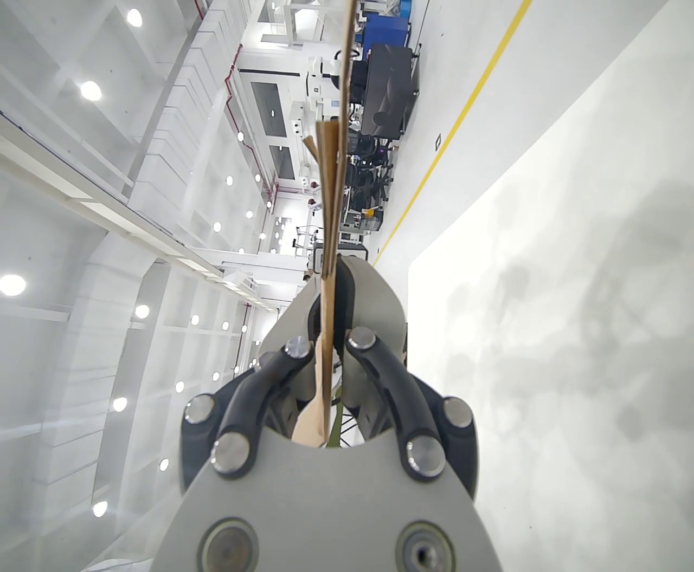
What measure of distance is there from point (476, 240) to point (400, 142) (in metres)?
3.582

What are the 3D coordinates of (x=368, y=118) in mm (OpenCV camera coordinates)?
(351, -1859, 3033)

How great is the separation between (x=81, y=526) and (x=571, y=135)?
5858mm

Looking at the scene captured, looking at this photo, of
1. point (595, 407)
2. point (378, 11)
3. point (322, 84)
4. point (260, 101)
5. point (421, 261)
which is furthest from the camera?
point (260, 101)

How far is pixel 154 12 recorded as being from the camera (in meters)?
3.626

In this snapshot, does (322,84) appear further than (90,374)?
No

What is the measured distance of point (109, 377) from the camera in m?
3.702

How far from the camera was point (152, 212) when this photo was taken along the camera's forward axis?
3939 mm

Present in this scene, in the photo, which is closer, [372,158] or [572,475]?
[572,475]

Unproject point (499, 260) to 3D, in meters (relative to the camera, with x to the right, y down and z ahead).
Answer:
(0.214, -0.019, 0.339)

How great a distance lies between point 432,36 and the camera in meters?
2.384

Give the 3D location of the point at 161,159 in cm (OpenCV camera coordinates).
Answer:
(-281.5, -182.4, 397.9)

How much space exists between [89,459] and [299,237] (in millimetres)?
5823

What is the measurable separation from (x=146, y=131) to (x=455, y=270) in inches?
207.74

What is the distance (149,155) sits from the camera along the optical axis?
389.9 centimetres

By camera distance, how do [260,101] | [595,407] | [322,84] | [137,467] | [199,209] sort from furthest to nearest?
[260,101] > [199,209] > [137,467] > [322,84] > [595,407]

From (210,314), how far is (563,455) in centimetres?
696.3

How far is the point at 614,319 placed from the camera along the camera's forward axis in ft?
0.600

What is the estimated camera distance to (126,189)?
3725mm

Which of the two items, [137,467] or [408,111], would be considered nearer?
[408,111]

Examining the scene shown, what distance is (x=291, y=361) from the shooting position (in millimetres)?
82

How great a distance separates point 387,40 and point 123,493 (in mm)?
7666

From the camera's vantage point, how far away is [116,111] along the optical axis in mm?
3438
